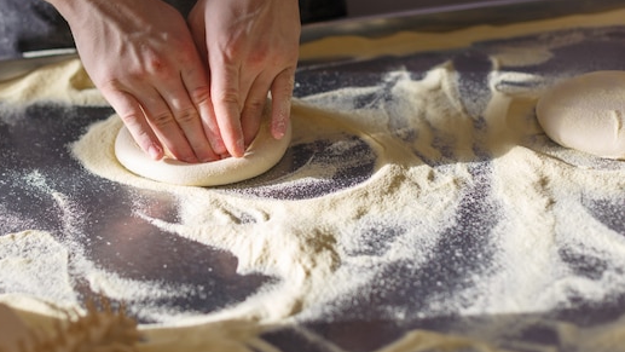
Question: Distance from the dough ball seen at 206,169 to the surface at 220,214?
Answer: 6 centimeters

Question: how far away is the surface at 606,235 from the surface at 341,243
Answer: 23 centimeters

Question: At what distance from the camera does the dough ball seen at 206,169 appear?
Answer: 132 centimeters

